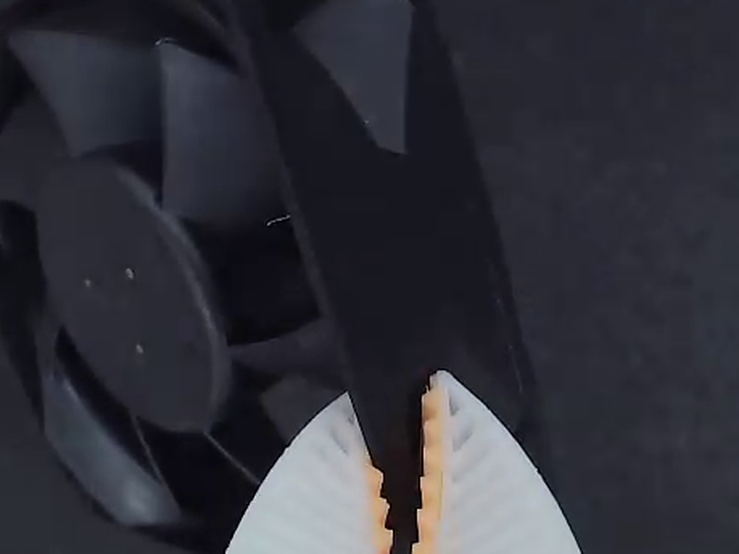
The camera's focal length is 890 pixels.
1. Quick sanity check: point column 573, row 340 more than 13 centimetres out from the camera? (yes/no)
Yes.
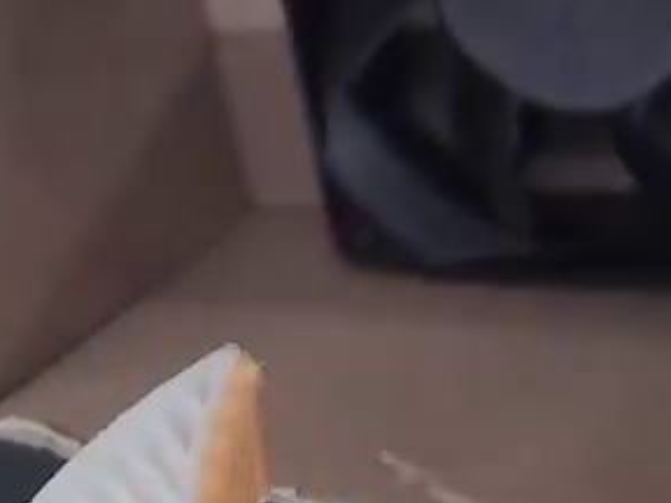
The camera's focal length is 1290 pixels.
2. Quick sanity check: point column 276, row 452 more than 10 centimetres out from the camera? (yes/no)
Yes.
